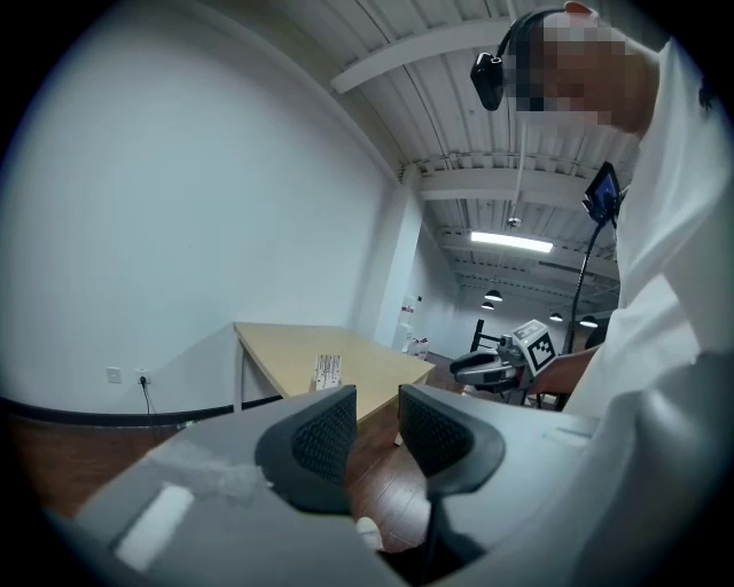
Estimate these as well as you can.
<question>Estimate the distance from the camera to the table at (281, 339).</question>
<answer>It's 2.9 feet away.</answer>
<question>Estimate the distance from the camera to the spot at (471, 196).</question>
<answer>It's 5.4 feet away.</answer>
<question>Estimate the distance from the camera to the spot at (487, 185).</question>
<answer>It's 4.7 feet away.</answer>
